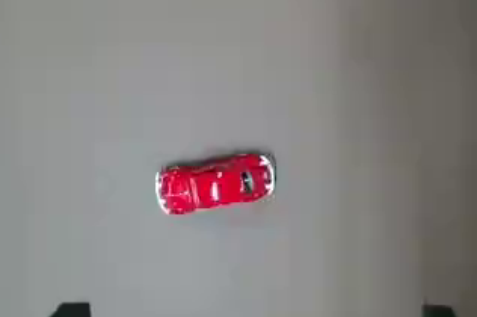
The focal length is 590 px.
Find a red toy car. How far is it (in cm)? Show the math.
Location: (239, 178)
Endpoints: (158, 194), (274, 173)
Size in the image = √((274 − 158)² + (194 − 173)²) = 118 px
Real size ≈ 11.5 cm
Distance from the camera = focal length × real size / size in the image = 590 × 11.5 / 118 = 57.5 cm
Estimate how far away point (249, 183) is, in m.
0.567
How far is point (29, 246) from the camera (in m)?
0.598
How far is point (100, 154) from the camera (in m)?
0.585
